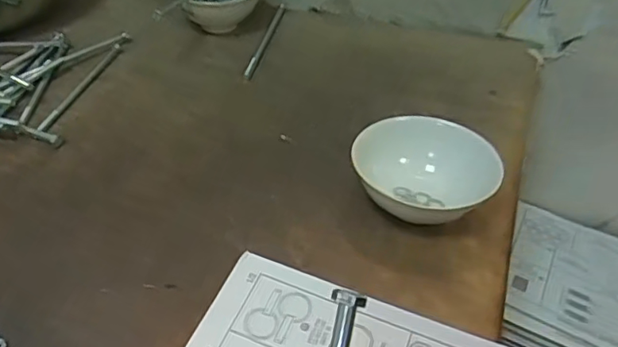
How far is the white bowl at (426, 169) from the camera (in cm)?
53.1
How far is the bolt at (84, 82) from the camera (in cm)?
74.1
